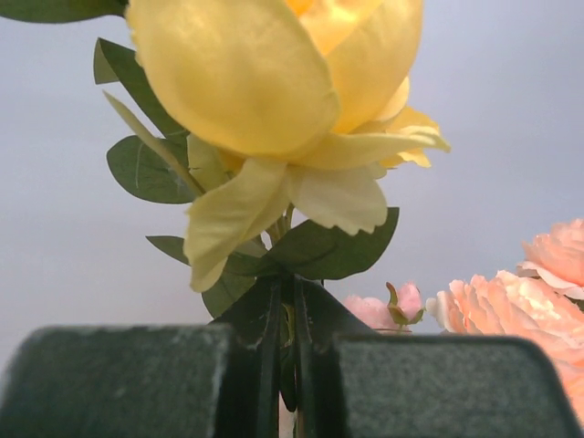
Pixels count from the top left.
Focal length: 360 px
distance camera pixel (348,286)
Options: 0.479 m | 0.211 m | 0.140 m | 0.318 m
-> 0.479 m
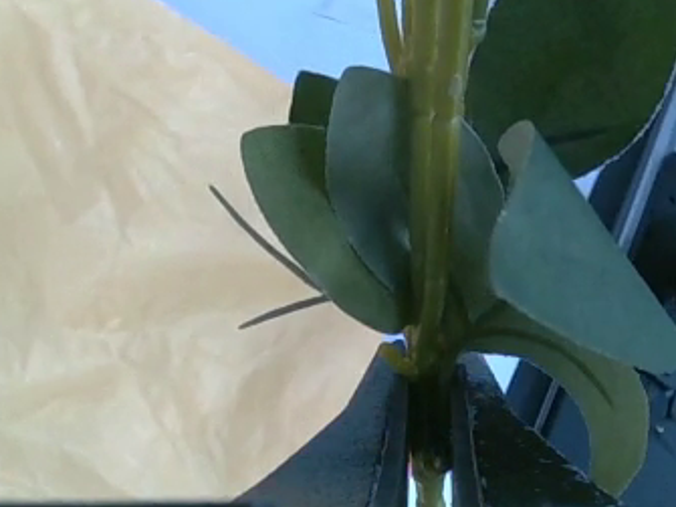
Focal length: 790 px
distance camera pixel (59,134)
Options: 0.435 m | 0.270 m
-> 0.435 m
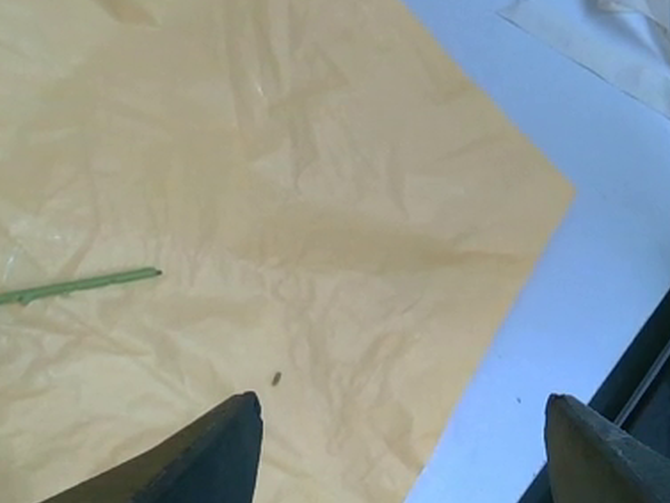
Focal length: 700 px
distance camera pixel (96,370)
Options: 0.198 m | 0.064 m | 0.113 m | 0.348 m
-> 0.348 m
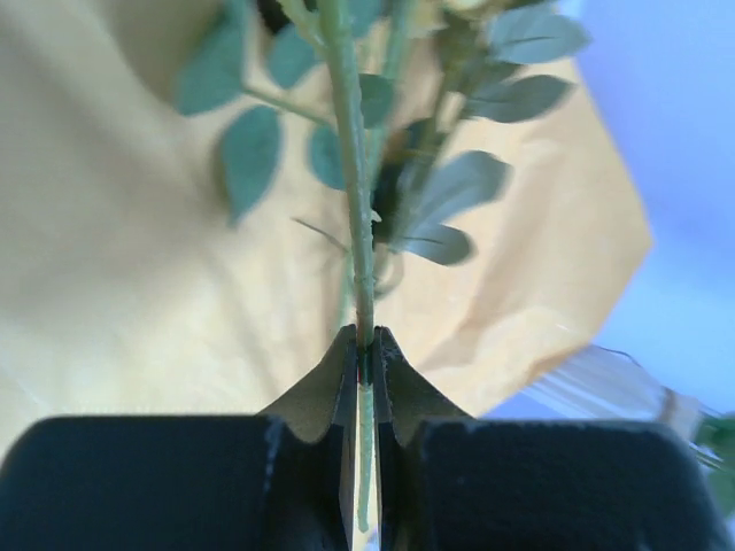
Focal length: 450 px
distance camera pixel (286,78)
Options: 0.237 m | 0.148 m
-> 0.148 m
